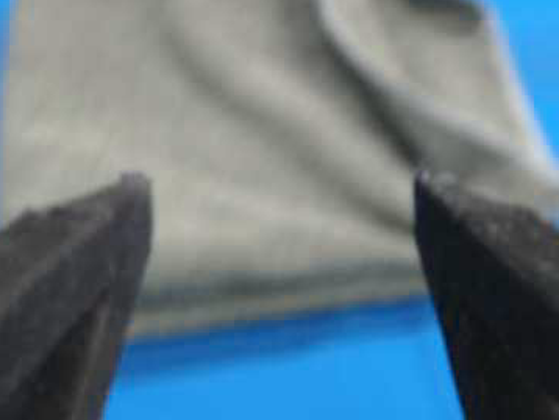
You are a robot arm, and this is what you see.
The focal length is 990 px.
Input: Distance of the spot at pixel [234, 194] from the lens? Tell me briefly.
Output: The camera is separated from the spot at pixel [234, 194] by 42.2 cm.
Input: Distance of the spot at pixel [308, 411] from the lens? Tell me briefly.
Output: The camera is separated from the spot at pixel [308, 411] by 36.2 cm.
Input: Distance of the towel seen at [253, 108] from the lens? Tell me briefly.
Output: The camera is separated from the towel seen at [253, 108] by 46.1 cm.
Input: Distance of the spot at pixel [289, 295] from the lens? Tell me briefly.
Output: The camera is separated from the spot at pixel [289, 295] by 38.9 cm.
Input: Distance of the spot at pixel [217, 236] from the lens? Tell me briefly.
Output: The camera is separated from the spot at pixel [217, 236] by 39.4 cm.
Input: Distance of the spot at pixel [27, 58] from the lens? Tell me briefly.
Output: The camera is separated from the spot at pixel [27, 58] by 49.0 cm.
